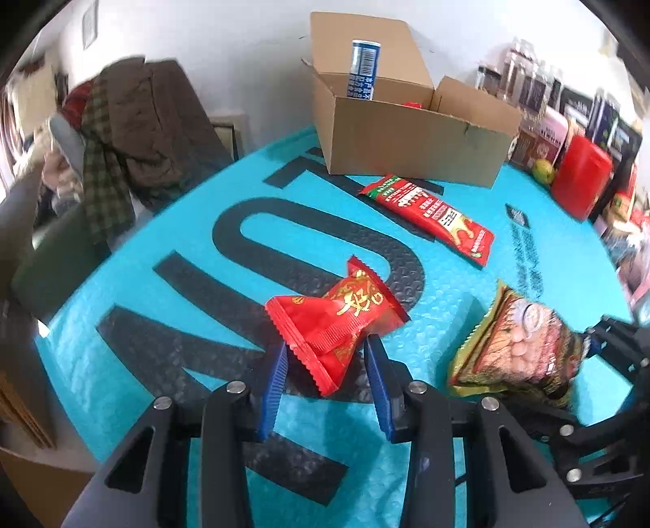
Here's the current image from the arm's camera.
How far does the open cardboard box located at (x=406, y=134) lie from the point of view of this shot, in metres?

0.209

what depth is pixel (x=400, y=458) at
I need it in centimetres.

9.5

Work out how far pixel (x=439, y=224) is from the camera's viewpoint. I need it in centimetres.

19.2

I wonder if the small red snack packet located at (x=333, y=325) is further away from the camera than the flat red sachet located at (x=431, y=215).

nope

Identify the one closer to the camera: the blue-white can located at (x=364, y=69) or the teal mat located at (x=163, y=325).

teal mat

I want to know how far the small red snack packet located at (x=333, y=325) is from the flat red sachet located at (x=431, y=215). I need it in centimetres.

14.5

